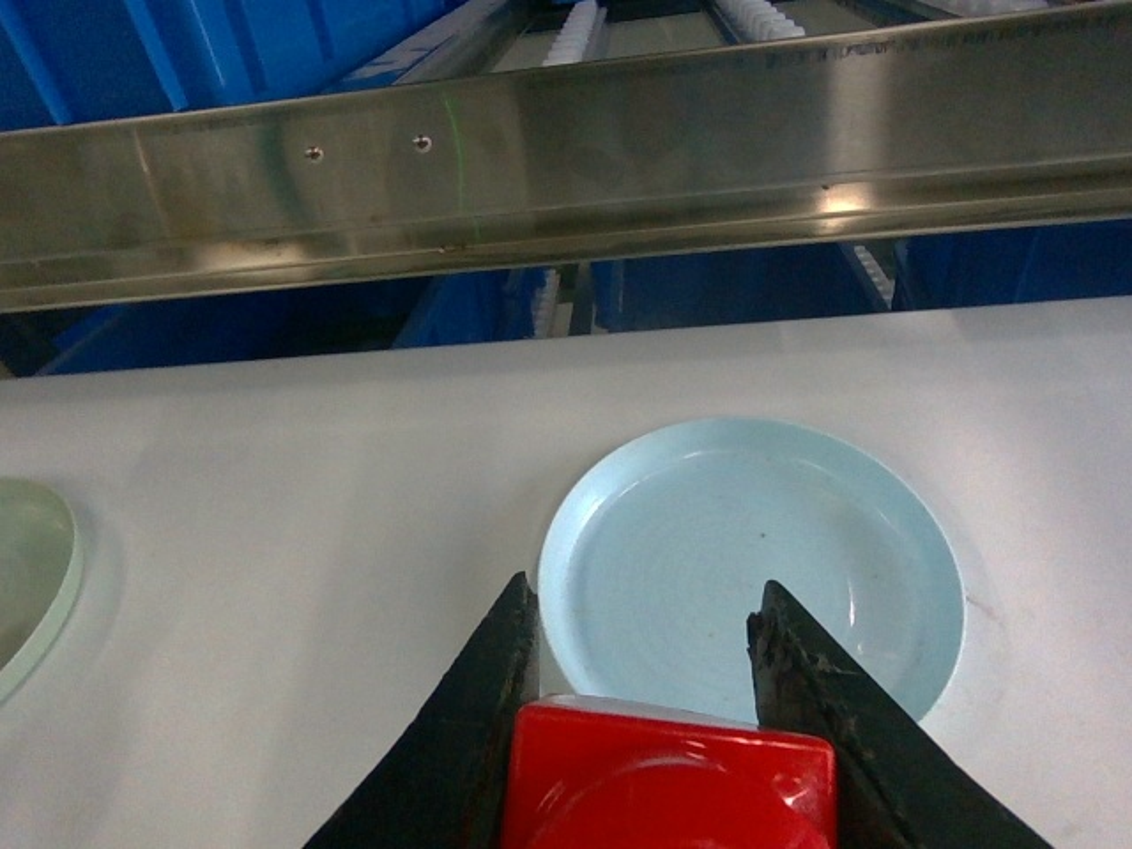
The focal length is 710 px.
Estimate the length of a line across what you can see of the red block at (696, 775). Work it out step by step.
Physical span: about 3.3 cm
Opposite edges: (508, 775), (835, 775)
Span in pixels = 835 - 508 = 327 px
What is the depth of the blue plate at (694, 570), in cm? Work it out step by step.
Physical span: about 18.6 cm
Opposite edges: (538, 570), (957, 570)
Span in pixels = 957 - 538 = 419 px
Distance from the camera = focal length * physical span / span in pixels = 710 * 18.6 / 419 = 31.5 cm
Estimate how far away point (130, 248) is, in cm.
39.8
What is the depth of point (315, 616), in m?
0.351
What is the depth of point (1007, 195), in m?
0.368
